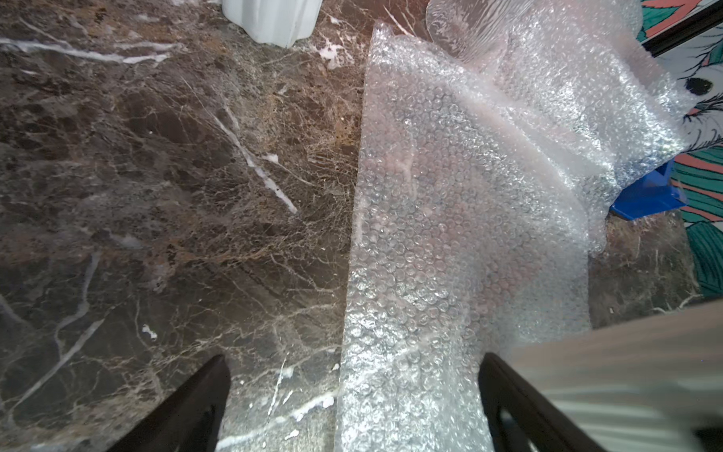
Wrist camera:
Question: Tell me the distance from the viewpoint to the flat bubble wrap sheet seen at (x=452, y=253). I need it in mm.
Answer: 260 mm, roughly.

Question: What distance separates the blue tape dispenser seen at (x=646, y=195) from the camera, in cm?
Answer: 37.0 cm.

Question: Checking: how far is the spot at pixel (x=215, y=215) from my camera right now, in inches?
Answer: Around 6.9 in.

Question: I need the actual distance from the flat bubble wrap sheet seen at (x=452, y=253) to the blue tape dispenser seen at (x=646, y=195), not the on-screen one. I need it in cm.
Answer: Around 32.0 cm, point to point.

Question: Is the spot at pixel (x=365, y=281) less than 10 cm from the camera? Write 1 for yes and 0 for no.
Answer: 0

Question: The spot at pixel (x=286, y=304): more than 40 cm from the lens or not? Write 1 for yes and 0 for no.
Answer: 0

